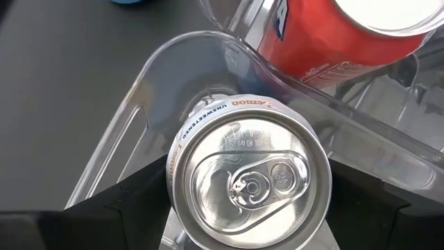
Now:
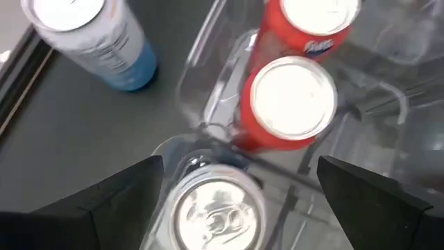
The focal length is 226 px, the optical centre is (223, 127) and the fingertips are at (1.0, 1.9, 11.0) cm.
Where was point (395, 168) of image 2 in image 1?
out of view
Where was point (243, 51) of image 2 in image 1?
out of view
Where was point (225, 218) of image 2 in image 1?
[264, 179]
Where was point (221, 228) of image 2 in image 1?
[259, 195]
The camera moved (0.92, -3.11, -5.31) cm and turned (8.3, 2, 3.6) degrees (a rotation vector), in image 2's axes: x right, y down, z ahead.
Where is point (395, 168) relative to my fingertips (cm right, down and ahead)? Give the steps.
Match in image 1: out of view, so can't triangulate
Depth ≈ 26.9 cm
Right of the camera ≈ 20.8 cm
Down from the camera ≈ 5.0 cm
From the fingertips = (right, down, depth) − fingertips = (20.8, 5.0, 26.9) − (1.0, 1.9, 11.0) = (19.8, 3.1, 15.9) cm
Between the fingers? no
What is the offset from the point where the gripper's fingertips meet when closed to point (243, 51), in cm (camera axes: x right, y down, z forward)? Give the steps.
Match in image 1: out of view, so can't triangulate
Depth ≈ 28.0 cm
Right of the camera = (x − centre x) × depth ÷ focal length = (243 − 223) × 28.0 ÷ 226 = 2.5 cm
Down from the camera = (y − centre y) × depth ÷ focal length = (51 − 127) × 28.0 ÷ 226 = -9.4 cm
From the fingertips = (right, down, depth) − fingertips = (2.5, -9.4, 28.0) − (1.0, 1.9, 11.0) = (1.5, -11.3, 17.0) cm
Between the fingers? no
